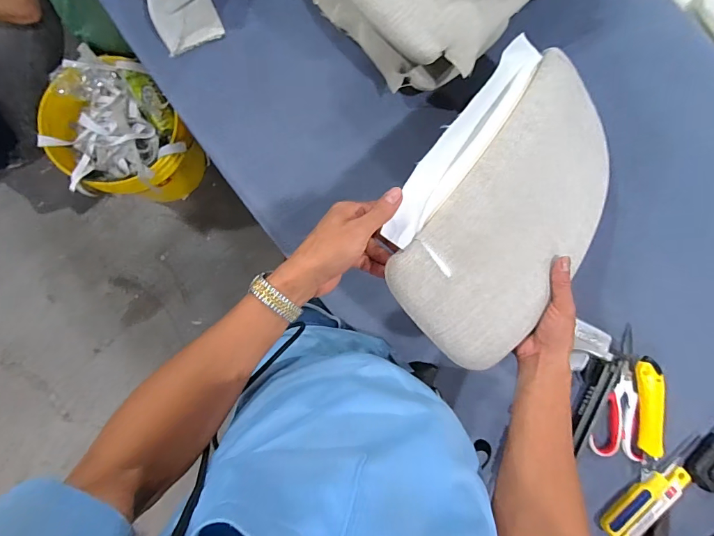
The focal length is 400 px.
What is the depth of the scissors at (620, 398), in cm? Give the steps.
Opposite edges: (627, 326), (637, 463)
Physical size parallel to the image plane ≈ 20.5 cm
Size in pixels = √((637 − 627)² + (463 − 326)²) = 137 px
Depth = focal length × physical size ÷ size in pixels = 400 × 20.5 ÷ 137 = 59.9 cm
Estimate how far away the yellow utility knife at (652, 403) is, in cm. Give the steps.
Opposite edges: (649, 359), (651, 459)
Physical size parallel to the image plane ≈ 14.8 cm
Size in pixels = √((651 − 649)² + (459 − 359)²) = 100 px
Depth = focal length × physical size ÷ size in pixels = 400 × 14.8 ÷ 100 = 59.2 cm
